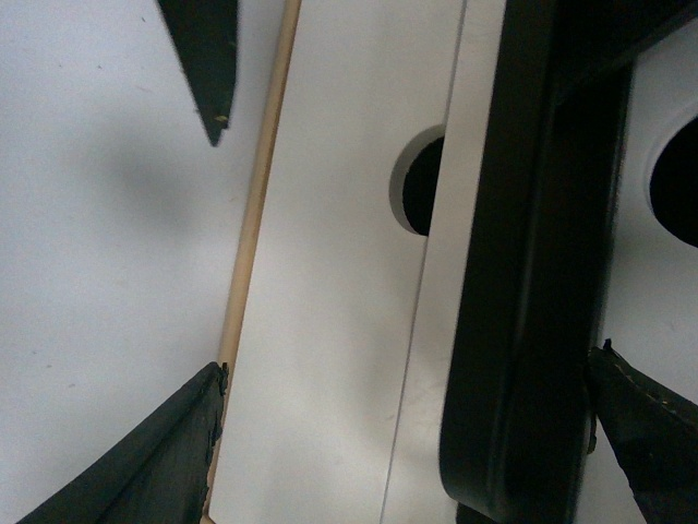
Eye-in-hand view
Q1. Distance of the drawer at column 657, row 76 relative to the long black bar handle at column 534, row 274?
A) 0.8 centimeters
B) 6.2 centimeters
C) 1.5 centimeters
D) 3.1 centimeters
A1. B) 6.2 centimeters

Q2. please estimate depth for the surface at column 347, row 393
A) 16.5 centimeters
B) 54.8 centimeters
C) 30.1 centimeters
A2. A) 16.5 centimeters

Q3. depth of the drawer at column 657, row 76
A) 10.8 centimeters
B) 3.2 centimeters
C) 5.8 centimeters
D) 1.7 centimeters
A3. A) 10.8 centimeters

